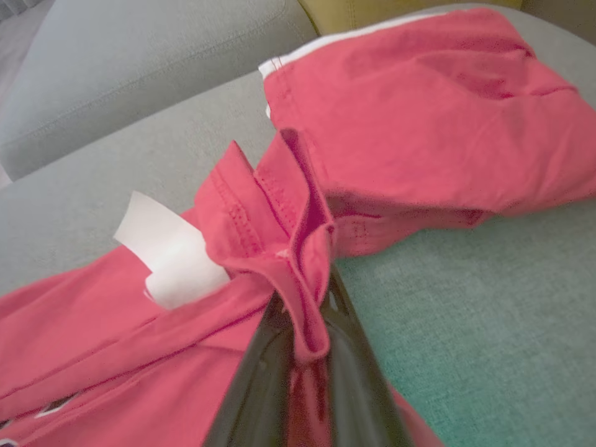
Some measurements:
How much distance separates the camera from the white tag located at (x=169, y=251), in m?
0.131 meters.
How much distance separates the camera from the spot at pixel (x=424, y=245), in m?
0.154 meters.
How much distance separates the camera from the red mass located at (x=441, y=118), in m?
0.146 meters.
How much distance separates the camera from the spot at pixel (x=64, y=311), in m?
0.149 meters.
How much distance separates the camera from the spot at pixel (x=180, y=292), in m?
0.127 meters.
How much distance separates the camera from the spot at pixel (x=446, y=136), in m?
0.141 meters.
